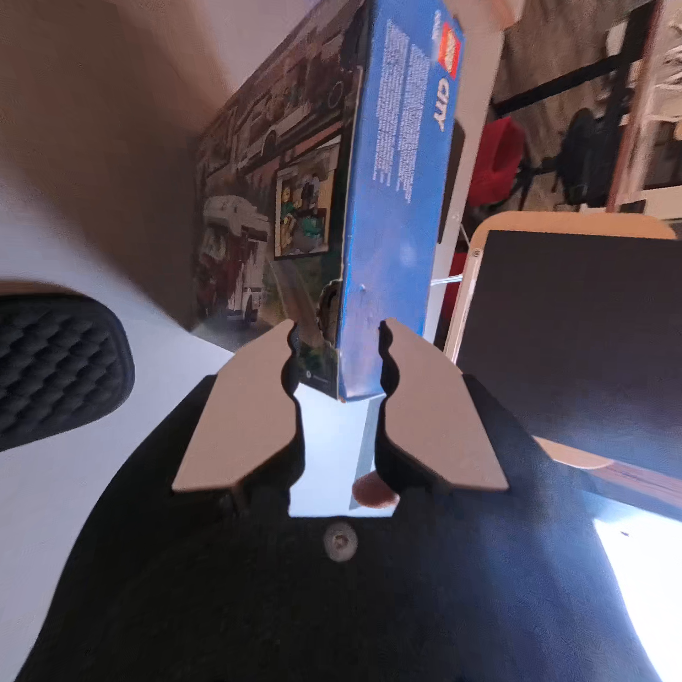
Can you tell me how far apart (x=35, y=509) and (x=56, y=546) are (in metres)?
0.048

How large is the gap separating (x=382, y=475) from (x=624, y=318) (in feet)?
1.510

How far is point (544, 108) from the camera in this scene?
270.5cm

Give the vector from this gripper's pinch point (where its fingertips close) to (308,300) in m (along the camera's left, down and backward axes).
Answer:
(0.018, -0.015, -0.021)

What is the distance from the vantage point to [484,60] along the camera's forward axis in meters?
0.640

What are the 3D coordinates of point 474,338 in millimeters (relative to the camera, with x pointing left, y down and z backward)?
(-201, -3, -432)

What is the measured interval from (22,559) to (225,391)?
0.379 m

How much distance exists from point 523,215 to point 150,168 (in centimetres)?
48.2

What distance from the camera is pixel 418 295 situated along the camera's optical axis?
186 mm

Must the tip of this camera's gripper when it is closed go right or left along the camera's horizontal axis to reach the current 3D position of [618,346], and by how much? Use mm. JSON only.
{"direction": "right", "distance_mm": 356}

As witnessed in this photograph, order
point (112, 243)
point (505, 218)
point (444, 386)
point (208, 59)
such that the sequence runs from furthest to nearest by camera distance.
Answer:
1. point (505, 218)
2. point (208, 59)
3. point (112, 243)
4. point (444, 386)

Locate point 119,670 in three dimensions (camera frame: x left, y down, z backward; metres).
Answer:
(0.029, 0.043, -0.037)

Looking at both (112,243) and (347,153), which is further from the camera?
(112,243)

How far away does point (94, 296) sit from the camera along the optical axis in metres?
0.278

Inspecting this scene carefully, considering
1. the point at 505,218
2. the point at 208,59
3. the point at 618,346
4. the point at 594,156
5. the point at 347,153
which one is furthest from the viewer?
the point at 594,156

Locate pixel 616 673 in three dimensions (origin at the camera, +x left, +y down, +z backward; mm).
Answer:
(-36, 44, -38)

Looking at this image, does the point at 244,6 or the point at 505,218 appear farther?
the point at 505,218

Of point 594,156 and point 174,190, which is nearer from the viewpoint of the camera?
point 174,190

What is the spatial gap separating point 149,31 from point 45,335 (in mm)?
299

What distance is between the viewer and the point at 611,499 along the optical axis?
1.430 ft

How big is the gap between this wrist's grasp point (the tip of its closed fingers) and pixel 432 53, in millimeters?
157

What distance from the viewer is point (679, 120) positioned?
1.381 m

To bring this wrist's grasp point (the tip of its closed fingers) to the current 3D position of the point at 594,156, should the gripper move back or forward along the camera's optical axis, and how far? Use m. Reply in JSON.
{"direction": "forward", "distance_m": 1.293}

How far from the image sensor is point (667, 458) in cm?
34.0

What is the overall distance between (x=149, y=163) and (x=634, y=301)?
23.07 inches

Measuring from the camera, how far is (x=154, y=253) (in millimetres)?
304

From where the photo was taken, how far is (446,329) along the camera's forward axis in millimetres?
2095
